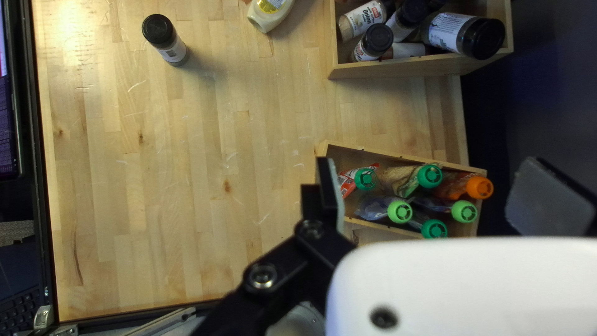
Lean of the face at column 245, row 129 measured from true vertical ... 90°
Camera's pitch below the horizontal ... 84°
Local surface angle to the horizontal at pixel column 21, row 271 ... 2°
